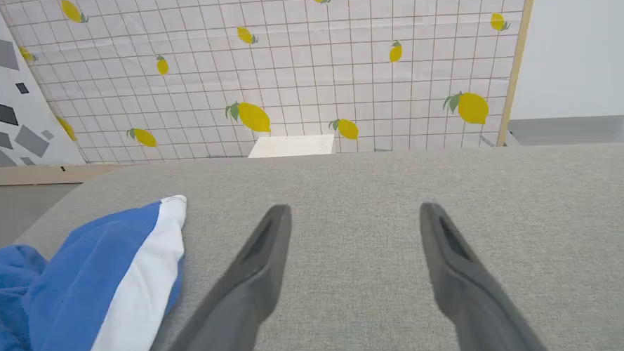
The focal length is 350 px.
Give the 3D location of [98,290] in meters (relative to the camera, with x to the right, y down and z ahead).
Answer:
(-0.140, 0.076, 0.231)

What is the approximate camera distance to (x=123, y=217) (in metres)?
0.332

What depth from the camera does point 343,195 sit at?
0.363 metres

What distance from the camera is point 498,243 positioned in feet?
0.903

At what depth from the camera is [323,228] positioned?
32.2 centimetres

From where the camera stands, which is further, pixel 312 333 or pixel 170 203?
pixel 170 203

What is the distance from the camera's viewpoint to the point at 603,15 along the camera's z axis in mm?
874

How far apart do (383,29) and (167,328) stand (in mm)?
763

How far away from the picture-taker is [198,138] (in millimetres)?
1031

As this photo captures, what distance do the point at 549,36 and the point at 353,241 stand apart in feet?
3.255

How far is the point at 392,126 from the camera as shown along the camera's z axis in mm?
930

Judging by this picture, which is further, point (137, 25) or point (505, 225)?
point (137, 25)

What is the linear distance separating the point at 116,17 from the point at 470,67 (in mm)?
856

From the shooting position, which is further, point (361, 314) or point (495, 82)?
point (495, 82)

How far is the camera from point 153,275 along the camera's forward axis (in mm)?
255

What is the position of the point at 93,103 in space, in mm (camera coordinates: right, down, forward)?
(-604, -199, 1001)

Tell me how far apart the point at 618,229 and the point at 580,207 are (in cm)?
3.6
